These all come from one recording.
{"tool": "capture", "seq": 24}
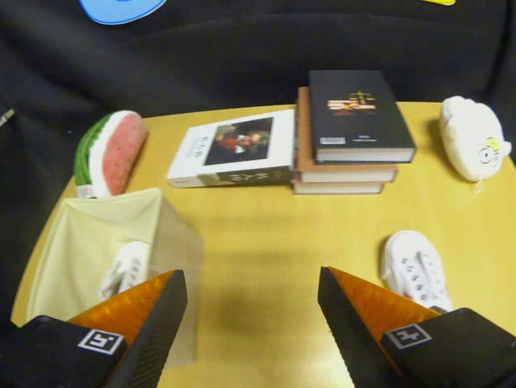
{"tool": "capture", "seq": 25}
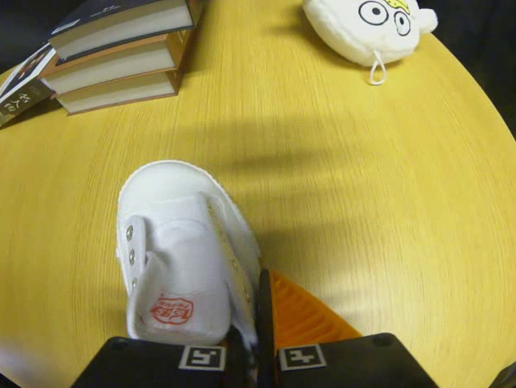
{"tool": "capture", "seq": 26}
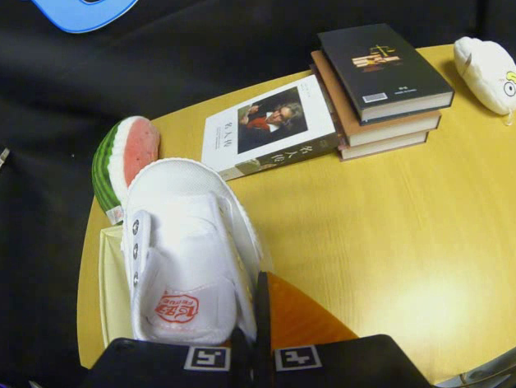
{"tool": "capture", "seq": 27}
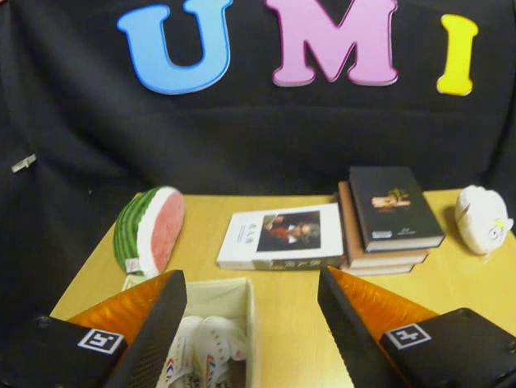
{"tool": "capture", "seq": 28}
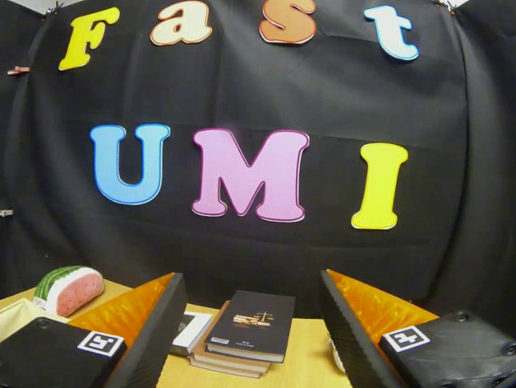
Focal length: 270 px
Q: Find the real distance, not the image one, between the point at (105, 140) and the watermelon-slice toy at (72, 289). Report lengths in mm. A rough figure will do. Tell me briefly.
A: About 599 mm, straight-line.
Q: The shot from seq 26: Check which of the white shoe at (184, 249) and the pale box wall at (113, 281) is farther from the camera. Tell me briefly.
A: The pale box wall is further away.
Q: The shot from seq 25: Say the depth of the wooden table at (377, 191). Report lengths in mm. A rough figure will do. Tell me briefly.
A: It's about 201 mm away.
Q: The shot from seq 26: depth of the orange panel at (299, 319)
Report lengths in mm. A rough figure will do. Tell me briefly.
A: That's 100 mm.
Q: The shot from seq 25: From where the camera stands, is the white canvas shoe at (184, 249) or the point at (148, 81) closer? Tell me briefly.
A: The white canvas shoe at (184, 249), it seems.
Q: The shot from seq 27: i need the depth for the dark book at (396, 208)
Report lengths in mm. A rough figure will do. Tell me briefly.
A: 537 mm.
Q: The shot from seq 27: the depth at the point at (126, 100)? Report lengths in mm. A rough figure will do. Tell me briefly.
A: Depth: 713 mm.
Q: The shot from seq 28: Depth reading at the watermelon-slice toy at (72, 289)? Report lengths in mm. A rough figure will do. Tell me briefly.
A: Depth: 603 mm.
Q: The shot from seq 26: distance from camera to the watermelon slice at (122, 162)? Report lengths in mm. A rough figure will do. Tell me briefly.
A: Close to 491 mm.
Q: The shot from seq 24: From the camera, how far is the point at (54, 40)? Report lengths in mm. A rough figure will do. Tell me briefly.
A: It's roughly 526 mm from the lens.
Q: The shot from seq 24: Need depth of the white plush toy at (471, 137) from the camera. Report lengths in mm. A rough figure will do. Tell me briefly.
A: About 384 mm.
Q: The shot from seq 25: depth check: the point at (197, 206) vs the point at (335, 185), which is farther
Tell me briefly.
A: The more distant is the point at (335, 185).
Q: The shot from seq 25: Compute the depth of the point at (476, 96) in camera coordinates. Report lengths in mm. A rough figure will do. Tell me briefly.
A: About 226 mm.
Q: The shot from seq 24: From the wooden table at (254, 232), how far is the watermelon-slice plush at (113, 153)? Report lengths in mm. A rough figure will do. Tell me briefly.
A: Approximately 378 mm.
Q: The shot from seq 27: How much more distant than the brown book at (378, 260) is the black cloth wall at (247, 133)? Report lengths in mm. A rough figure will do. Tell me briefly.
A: 283 mm more distance.
